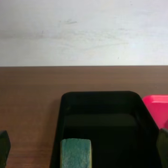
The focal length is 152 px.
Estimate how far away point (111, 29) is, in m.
0.562
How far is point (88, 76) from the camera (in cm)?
54.3
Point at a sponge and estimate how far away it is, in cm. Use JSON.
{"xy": [75, 153], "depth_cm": 24.0}
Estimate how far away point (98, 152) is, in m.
0.277
